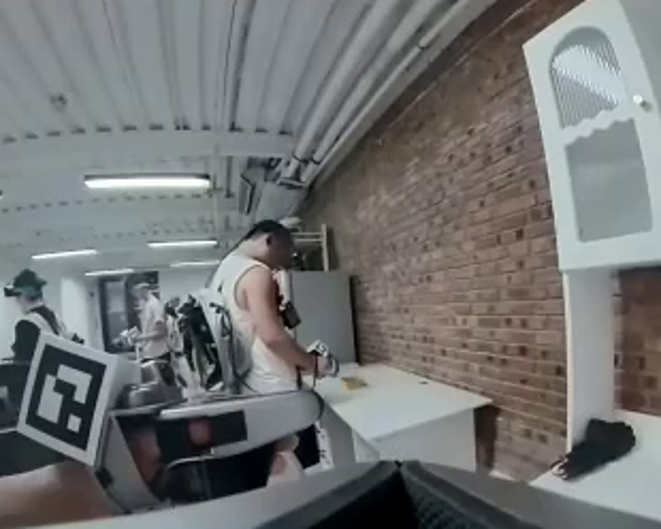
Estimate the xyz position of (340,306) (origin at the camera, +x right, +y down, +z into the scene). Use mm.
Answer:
(74, 341, 2658)

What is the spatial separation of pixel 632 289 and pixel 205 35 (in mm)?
2569

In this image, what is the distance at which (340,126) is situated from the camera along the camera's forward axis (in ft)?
7.727

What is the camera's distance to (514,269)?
1.157 m

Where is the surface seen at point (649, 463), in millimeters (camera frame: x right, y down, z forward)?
(752, 473, 450)

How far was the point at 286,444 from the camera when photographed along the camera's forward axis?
22.2 cm

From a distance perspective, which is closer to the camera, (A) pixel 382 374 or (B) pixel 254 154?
(A) pixel 382 374

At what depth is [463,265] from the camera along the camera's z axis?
1455 millimetres

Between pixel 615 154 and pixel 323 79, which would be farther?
pixel 323 79

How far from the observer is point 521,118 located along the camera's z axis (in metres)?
1.107

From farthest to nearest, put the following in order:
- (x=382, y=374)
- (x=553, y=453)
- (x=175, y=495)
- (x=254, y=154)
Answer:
(x=254, y=154)
(x=382, y=374)
(x=553, y=453)
(x=175, y=495)

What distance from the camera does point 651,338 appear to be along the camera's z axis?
2.058 ft

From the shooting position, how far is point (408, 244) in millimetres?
1936

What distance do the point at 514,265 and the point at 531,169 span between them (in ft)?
1.271

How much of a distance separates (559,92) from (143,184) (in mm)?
3553

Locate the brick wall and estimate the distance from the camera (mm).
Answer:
(459,235), 1486 mm

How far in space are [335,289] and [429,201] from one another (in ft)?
3.940

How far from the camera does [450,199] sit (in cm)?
154.7

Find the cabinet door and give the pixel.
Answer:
[606,150]

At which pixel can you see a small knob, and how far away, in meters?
[642, 101], 0.436 meters
